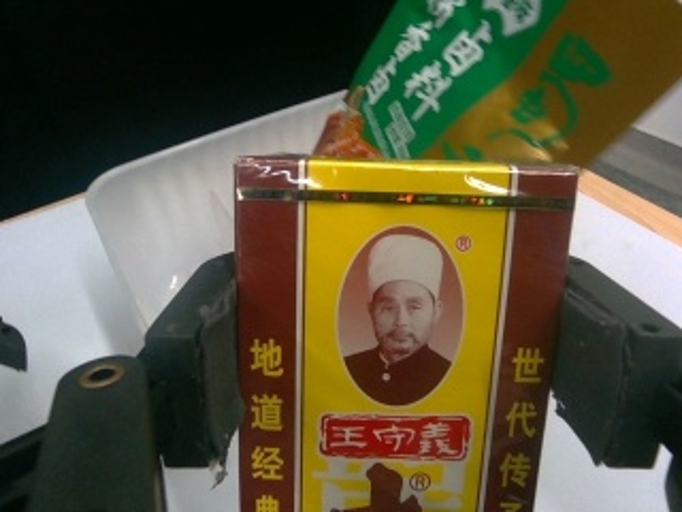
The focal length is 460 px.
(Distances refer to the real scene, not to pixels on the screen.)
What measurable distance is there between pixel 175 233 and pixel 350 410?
0.249 meters

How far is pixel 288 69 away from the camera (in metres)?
1.324

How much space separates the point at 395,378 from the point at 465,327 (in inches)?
0.63

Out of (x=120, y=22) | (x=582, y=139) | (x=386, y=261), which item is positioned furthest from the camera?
(x=120, y=22)

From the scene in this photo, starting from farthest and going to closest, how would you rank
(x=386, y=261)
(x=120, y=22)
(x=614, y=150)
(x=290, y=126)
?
(x=614, y=150) → (x=120, y=22) → (x=290, y=126) → (x=386, y=261)

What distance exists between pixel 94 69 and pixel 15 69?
0.483 feet

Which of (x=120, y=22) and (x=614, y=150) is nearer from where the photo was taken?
(x=120, y=22)

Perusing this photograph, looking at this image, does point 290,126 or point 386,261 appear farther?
point 290,126

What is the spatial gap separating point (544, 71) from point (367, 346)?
14.9cm

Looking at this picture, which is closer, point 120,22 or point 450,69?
point 450,69

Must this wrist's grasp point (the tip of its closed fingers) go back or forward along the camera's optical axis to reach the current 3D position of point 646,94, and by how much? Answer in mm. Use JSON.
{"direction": "forward", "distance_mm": 44}

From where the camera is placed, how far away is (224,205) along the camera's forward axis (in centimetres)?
31.4

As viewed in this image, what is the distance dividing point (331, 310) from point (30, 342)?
0.292 metres

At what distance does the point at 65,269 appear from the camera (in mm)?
342

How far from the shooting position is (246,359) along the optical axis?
8.5 centimetres

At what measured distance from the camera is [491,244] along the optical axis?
0.080 metres

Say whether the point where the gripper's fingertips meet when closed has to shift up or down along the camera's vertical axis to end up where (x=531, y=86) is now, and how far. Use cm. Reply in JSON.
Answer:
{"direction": "up", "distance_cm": 7.4}

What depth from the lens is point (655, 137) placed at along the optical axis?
1.501 m

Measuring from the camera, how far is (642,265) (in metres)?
0.322

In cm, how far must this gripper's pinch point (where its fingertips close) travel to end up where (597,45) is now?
12.6

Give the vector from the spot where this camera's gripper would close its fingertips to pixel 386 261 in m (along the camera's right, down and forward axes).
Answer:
(-0.003, -0.005, -0.031)

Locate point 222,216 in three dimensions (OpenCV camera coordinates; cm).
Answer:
(-8.1, -2.7, 31.8)

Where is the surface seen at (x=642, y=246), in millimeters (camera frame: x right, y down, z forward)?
(222, -7, 335)

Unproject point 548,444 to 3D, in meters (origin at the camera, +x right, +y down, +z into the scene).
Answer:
(0.107, 0.097, 0.236)

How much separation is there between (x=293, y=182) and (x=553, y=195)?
44 mm

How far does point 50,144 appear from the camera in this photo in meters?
1.081

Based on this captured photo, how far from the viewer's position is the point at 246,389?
86 mm
